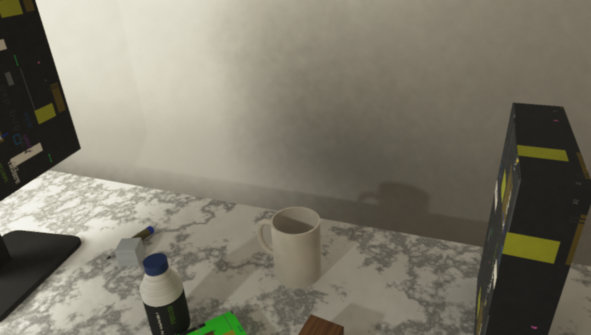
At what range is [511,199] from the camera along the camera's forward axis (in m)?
0.398

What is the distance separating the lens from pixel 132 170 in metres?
1.366

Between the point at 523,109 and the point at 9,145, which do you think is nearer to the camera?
the point at 523,109

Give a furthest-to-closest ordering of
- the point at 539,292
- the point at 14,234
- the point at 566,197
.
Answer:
the point at 14,234 → the point at 539,292 → the point at 566,197

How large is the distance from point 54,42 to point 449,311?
1260 millimetres

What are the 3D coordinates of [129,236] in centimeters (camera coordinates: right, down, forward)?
(-31.8, 13.2, 81.4)

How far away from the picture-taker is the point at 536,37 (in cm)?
79.9

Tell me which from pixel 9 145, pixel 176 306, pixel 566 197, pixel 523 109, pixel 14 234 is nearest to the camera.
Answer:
pixel 566 197

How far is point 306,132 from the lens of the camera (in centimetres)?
107.1

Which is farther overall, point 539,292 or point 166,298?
point 166,298

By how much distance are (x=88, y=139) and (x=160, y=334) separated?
0.996m

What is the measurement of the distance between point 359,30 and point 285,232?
47.8 cm

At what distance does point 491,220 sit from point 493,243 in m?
0.077

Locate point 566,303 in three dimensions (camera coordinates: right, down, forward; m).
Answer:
(0.396, 0.199, 0.617)

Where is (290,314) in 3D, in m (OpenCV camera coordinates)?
(-0.008, 0.216, 0.623)

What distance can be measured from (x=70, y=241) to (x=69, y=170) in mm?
795

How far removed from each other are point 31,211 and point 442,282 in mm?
841

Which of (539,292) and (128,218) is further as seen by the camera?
(128,218)

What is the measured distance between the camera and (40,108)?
780mm

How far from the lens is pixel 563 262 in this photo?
38.3cm

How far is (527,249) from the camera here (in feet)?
1.282

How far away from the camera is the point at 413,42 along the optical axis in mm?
883

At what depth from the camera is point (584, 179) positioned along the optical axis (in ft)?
1.186
